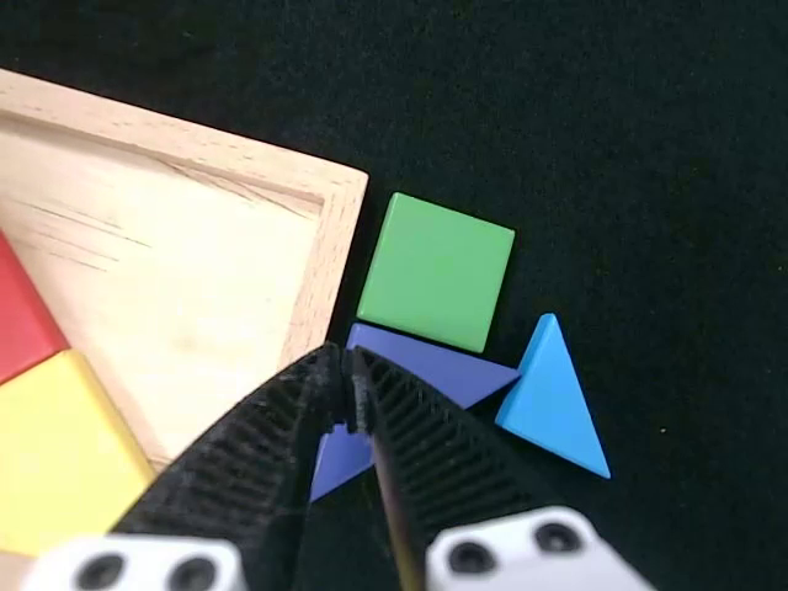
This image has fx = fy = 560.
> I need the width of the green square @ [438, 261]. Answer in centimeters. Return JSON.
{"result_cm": 3.5}
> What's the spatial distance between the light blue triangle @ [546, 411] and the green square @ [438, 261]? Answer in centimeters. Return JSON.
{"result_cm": 5.0}
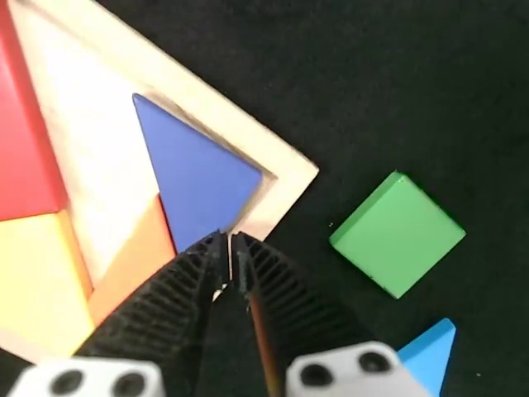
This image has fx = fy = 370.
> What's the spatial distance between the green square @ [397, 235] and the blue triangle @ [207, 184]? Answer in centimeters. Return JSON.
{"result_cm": 7.1}
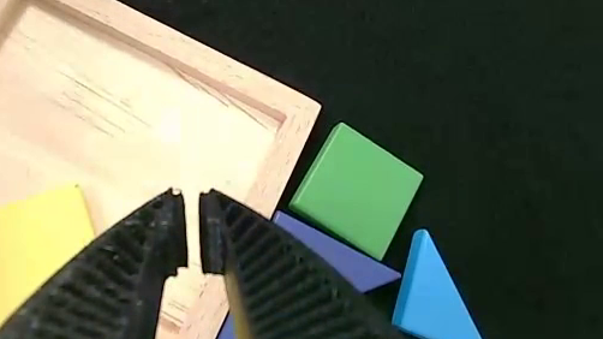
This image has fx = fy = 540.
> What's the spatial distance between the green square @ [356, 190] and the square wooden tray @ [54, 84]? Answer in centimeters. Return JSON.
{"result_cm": 10.9}
